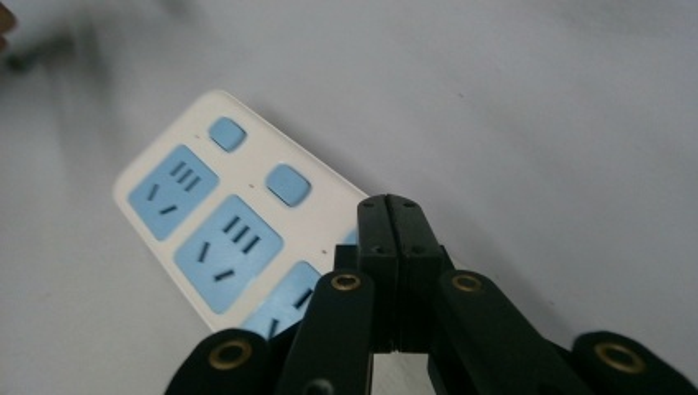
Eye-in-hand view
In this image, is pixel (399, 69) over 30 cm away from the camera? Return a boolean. false
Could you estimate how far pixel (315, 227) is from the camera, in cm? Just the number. 12.7
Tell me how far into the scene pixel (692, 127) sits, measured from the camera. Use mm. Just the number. 135
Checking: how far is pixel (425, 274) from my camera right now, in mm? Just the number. 73
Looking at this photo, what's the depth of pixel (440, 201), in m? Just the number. 0.149
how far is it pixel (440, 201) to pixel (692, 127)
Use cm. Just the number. 9.7
